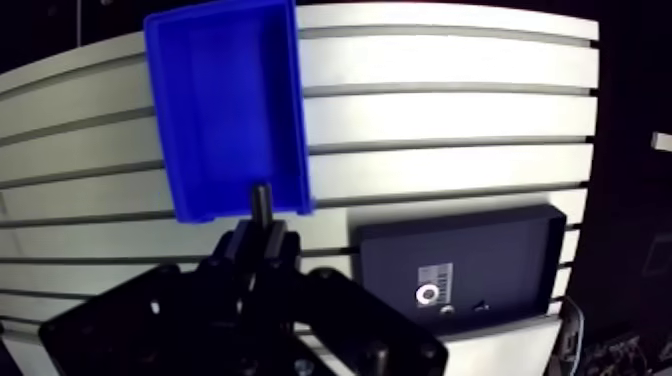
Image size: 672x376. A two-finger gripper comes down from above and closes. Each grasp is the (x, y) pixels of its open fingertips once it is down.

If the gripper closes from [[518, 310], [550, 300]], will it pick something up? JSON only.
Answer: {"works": false, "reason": "finger_hits_object"}

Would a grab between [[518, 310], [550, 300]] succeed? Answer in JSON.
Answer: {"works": false, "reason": "finger_hits_object"}

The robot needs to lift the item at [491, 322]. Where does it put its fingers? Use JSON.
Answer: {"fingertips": [[488, 241], [500, 188]]}

